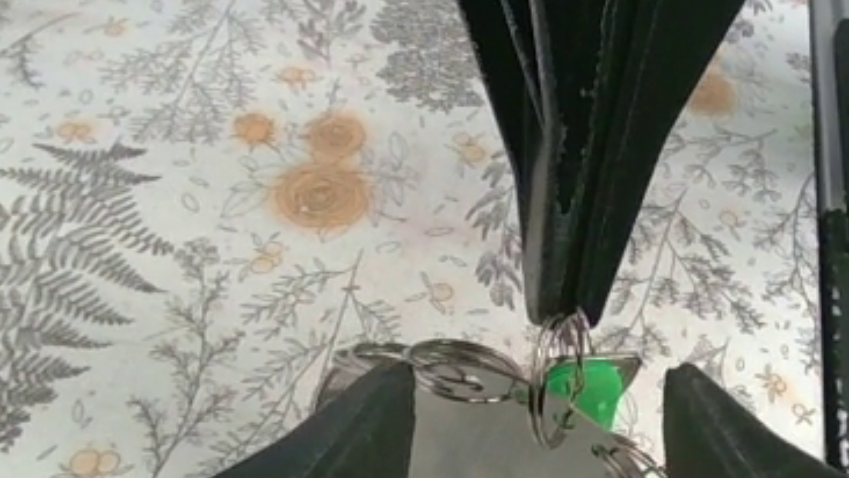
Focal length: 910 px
Laterally, the cloth @ (156, 140) lies away from the gripper tips by 181 millimeters left.
Only counting the approach direction, the cloth @ (156, 140) is forward of the fingertip plane by 232 millimeters.
